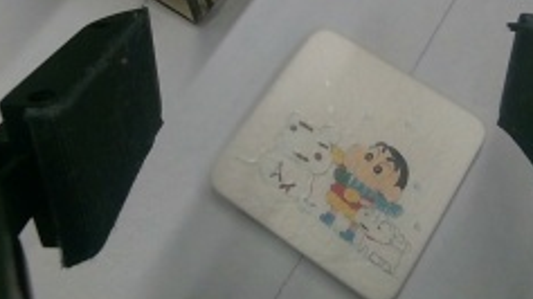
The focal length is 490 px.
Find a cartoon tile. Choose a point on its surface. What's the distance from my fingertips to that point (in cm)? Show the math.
Where the fingertips would meet: at (320, 66), depth ≈ 10.8 cm
Cartoon tile: at (347, 158), depth ≈ 13.5 cm
Ahead = object depth - fingertip depth = 13.5 - 10.8 = 2.7 cm
Right of the fingertips ≈ 0.9 cm
Down from the fingertips ≈ 2.4 cm
Distance = √(ahead² + right² + down²) = √(2.7² + 0.9² + 2.4²) = 3.7 cm
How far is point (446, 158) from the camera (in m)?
0.13
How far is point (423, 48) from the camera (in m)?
0.15
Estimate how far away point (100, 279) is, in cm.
12.8
